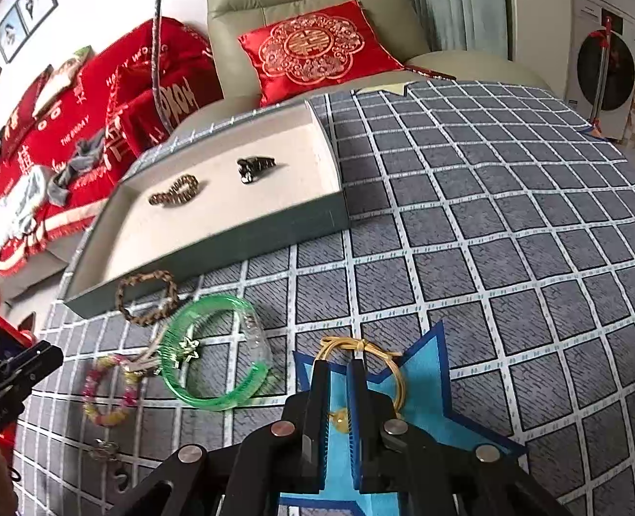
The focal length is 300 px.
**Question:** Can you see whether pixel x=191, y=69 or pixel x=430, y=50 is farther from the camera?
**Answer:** pixel x=191, y=69

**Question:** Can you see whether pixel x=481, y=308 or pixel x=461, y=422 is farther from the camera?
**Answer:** pixel x=481, y=308

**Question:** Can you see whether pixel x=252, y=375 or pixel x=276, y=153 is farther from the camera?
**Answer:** pixel x=276, y=153

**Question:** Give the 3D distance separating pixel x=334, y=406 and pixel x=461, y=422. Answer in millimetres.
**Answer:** 67 millimetres

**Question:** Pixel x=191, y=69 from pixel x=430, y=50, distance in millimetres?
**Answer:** 993 millimetres

